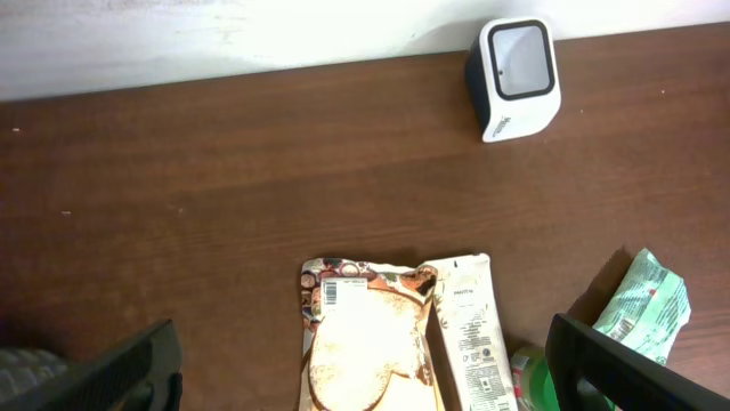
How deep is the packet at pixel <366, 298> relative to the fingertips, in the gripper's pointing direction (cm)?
24.0
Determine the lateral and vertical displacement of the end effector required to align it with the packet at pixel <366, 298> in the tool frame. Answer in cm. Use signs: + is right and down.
(-0.1, 18.9)
